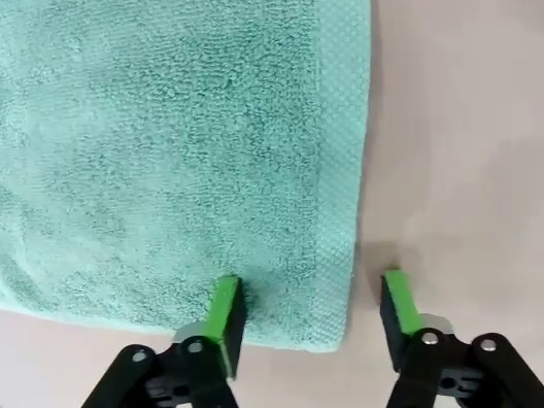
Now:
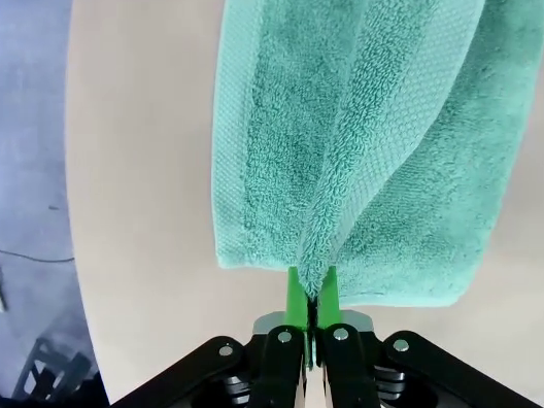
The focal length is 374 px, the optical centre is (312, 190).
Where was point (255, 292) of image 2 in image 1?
out of view
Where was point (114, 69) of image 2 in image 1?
out of view
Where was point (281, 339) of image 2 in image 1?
on the gripper
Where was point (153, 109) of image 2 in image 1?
out of view
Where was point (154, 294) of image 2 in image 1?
out of view
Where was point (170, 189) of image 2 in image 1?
out of view
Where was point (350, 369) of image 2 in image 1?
on the gripper
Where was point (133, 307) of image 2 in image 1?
out of view
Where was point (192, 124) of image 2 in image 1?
out of view
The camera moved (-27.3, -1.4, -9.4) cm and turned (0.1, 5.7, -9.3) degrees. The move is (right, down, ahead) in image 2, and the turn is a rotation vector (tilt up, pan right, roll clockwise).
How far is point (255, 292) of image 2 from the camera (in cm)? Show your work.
Same point in image 1: out of view, so can't triangulate
Estimated depth ≈ 24.1 cm
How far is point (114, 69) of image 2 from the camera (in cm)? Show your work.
Same point in image 1: out of view, so can't triangulate
Estimated depth ≈ 18.4 cm
